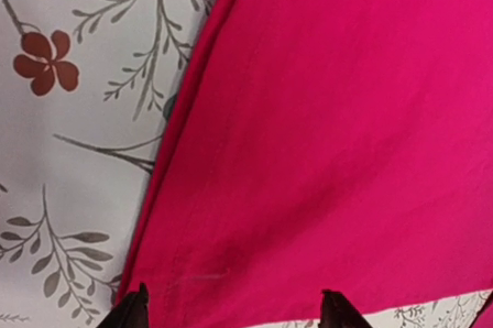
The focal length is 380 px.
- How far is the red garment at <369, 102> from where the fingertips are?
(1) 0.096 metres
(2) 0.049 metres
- 1
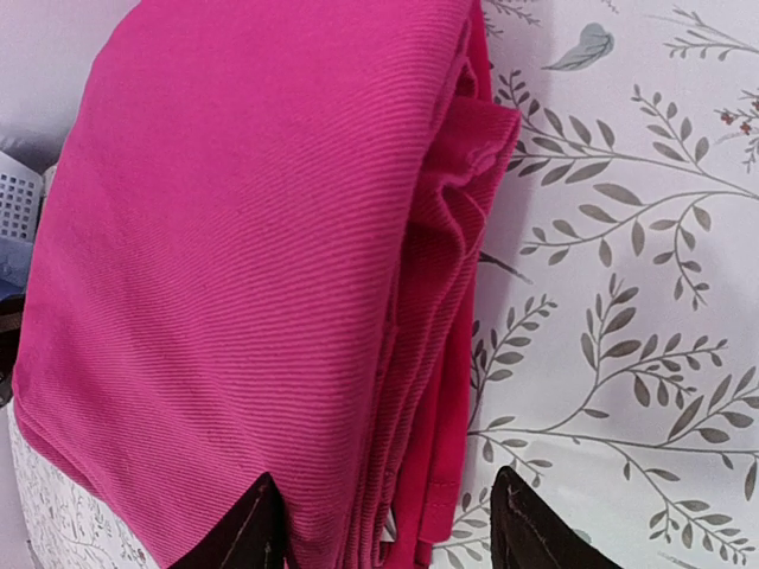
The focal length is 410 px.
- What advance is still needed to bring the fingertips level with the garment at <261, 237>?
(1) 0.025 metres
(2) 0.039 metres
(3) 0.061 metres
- 1
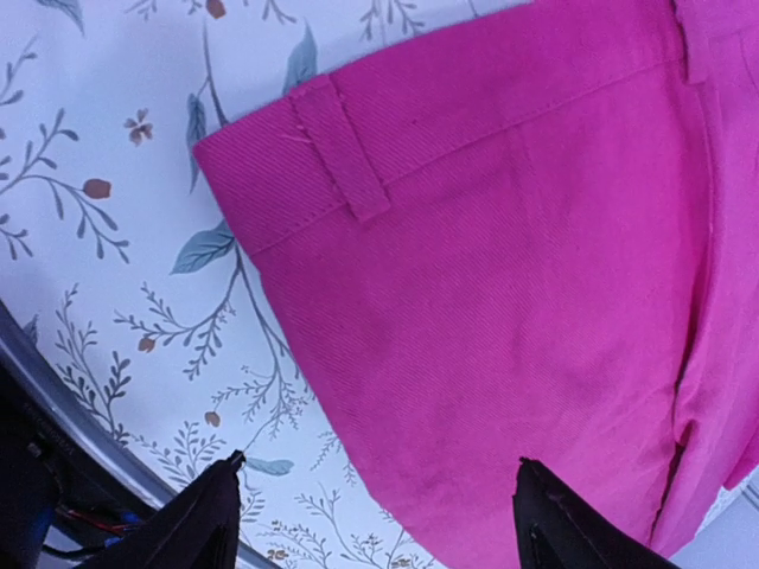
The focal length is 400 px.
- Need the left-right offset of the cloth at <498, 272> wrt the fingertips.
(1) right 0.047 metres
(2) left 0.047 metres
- 1
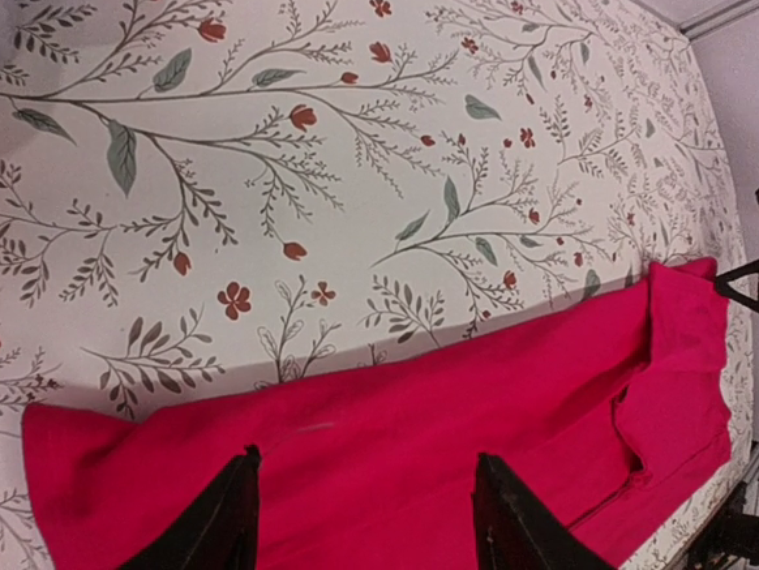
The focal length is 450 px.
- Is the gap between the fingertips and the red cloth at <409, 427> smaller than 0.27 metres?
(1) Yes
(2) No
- 1
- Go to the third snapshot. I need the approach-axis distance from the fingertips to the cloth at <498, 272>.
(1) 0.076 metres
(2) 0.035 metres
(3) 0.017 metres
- 1
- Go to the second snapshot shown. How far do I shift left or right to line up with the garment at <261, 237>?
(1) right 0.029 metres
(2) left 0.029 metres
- 2
